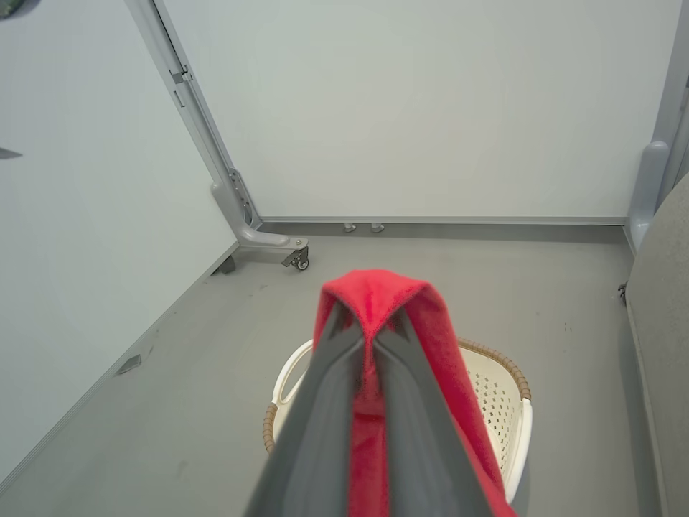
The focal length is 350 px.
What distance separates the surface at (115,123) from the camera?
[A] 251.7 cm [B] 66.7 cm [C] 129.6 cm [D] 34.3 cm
B
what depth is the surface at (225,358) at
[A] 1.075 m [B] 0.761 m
B
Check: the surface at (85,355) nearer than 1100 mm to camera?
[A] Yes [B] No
A
